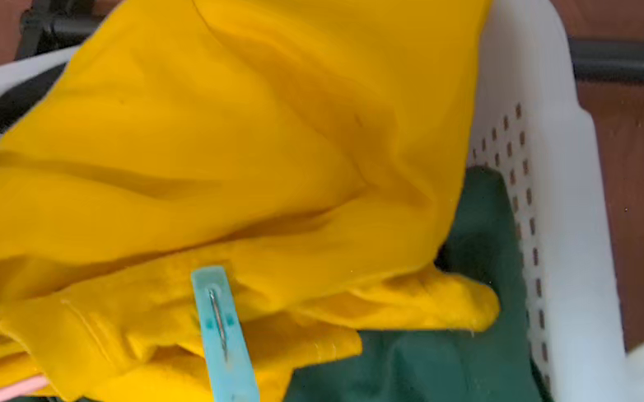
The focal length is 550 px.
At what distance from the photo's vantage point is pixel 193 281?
20.5 centimetres

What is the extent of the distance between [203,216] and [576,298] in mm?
126

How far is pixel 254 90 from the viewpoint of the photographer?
9.11 inches

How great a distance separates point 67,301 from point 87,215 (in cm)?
3.6

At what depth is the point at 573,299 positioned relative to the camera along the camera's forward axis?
21.5 cm

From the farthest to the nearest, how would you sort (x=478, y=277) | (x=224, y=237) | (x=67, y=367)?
1. (x=478, y=277)
2. (x=224, y=237)
3. (x=67, y=367)

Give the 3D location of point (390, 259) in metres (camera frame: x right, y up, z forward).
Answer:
(0.021, -0.019, 0.218)

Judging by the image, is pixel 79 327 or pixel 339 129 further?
pixel 339 129

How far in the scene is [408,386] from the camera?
0.25 metres

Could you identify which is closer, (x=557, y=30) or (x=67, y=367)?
(x=67, y=367)

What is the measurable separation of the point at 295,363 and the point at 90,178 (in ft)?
0.36

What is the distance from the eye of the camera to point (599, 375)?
21.1 centimetres

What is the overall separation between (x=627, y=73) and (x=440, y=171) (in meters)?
0.13

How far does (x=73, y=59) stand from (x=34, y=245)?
95 millimetres

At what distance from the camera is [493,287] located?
240 millimetres

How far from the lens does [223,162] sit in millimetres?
226

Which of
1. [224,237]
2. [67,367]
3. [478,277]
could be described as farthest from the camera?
[478,277]

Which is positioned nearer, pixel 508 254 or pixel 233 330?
pixel 233 330

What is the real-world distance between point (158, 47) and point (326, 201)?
100 mm

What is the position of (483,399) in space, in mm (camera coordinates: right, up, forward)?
(53, -67, 231)

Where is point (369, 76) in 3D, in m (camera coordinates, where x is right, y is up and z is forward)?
(0.015, 0.045, 0.229)

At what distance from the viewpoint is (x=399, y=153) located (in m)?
0.22

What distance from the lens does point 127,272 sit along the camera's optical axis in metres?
0.21
